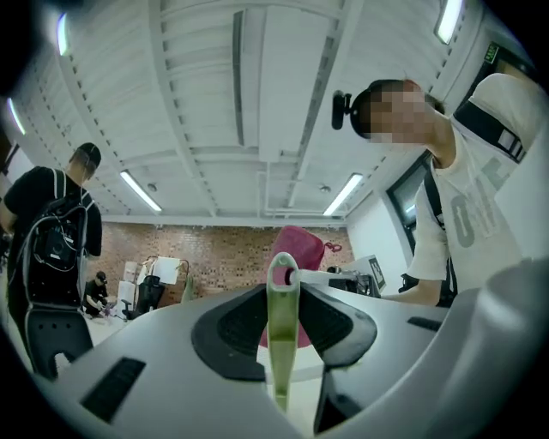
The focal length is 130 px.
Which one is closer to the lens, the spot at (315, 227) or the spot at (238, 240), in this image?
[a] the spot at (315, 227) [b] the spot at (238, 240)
[b]
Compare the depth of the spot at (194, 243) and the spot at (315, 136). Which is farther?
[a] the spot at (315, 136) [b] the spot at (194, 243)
[b]
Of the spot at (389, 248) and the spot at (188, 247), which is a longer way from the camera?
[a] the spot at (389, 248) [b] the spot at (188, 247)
[b]
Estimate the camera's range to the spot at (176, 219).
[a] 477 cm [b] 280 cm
[b]
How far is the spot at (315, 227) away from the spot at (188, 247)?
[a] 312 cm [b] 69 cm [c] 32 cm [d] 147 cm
[a]
